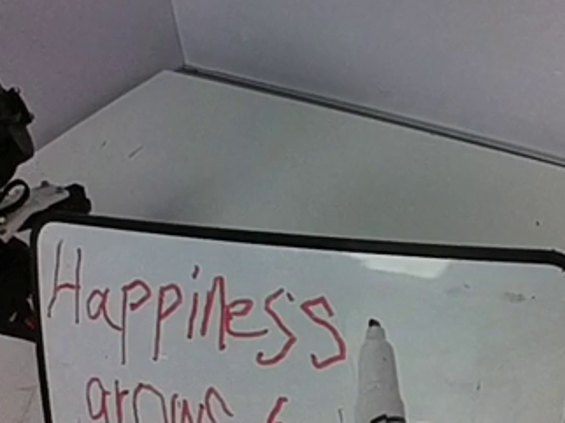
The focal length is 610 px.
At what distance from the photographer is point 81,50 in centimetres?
83.5

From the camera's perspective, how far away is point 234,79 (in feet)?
2.98

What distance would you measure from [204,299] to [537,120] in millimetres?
484

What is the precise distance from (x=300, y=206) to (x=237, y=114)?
0.741 feet

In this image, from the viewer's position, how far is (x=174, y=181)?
0.69 m

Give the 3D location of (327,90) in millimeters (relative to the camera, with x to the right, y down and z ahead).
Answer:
(60, -166, 815)

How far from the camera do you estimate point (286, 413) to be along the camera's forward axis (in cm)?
28.4

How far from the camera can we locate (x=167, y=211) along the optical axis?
25.53 inches

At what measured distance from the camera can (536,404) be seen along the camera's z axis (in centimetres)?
24.0

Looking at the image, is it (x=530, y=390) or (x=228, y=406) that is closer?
(x=530, y=390)

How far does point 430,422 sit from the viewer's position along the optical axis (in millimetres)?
258

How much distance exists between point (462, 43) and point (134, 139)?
1.427ft

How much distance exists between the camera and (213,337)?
0.29m

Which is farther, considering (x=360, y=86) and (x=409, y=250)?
(x=360, y=86)

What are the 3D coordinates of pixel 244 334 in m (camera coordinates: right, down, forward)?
(-0.019, 0.059, 0.288)

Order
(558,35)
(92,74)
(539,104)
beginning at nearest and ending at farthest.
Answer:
(558,35) → (539,104) → (92,74)

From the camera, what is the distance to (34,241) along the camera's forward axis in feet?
1.10

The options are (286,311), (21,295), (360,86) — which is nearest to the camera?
(286,311)

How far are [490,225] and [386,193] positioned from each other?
114 millimetres

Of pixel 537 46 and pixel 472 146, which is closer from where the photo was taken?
pixel 537 46

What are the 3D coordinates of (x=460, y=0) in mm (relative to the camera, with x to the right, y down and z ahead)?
(189, -228, 605)

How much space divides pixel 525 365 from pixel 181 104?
27.05 inches

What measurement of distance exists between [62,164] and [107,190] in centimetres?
11.6
